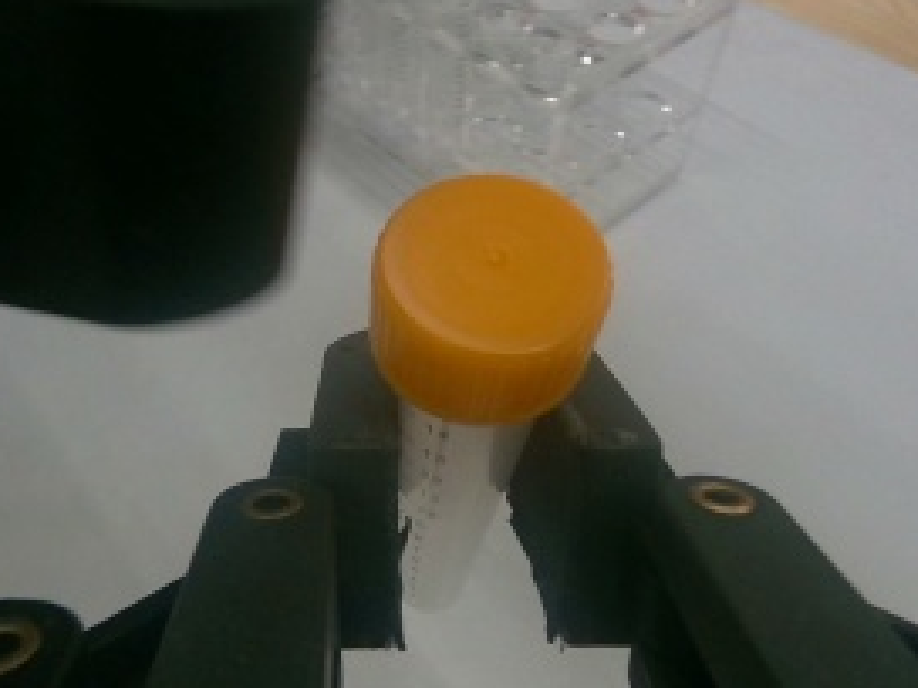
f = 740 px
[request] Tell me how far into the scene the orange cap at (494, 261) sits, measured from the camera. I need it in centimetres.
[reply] about 7.1 centimetres
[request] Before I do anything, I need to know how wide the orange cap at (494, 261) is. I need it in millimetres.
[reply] about 23 millimetres
